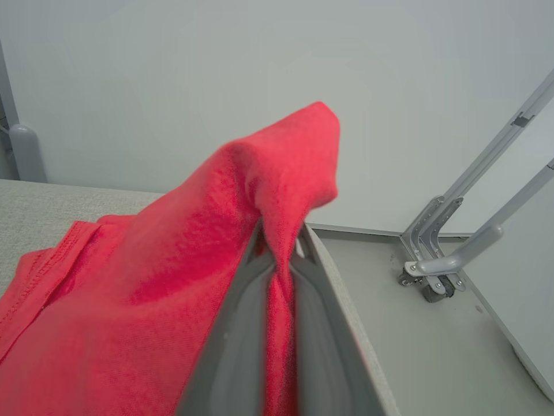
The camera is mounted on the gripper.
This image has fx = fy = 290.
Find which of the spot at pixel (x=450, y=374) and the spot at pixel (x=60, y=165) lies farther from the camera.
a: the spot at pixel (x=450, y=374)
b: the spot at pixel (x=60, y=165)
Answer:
a
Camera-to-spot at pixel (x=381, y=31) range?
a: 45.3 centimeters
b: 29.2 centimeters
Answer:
a
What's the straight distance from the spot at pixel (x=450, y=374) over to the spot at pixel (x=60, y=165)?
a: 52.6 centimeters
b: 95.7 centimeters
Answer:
b
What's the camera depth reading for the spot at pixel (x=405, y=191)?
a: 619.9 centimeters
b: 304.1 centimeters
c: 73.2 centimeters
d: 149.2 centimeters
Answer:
c
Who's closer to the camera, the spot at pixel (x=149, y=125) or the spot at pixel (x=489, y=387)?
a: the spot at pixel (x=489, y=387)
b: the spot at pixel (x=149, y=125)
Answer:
b
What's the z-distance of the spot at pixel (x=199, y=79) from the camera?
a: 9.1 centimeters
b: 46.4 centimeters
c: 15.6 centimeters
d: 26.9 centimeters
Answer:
b
